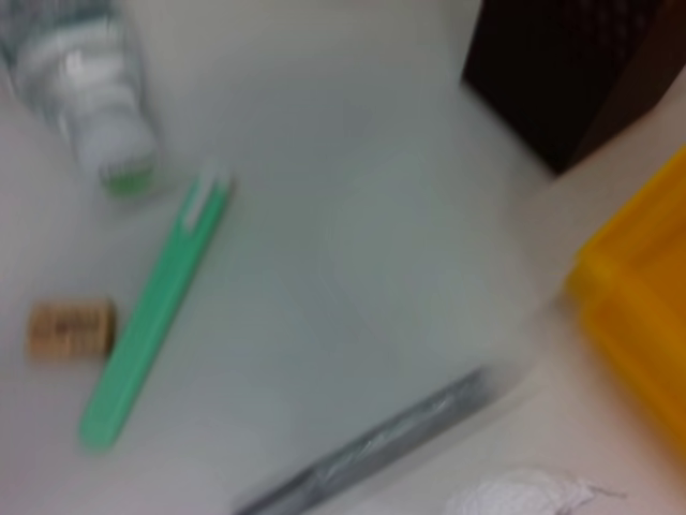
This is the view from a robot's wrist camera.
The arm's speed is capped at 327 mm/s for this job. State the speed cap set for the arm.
The arm's speed is capped at 327 mm/s.
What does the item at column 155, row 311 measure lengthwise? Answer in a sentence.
Physically, the item at column 155, row 311 is about 13.4 cm in length.
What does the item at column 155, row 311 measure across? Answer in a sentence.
Edge to edge, the item at column 155, row 311 spans 1.7 cm.
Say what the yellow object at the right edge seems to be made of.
Yellow plastic
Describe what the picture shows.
A blurry view of a pale surface holding a slim green object, a small tan block, a clear bottle, a dark grey stick-like object, a white crumpled-looking item, a dark box and part of something yellow.
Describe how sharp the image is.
Blurry and out of focus
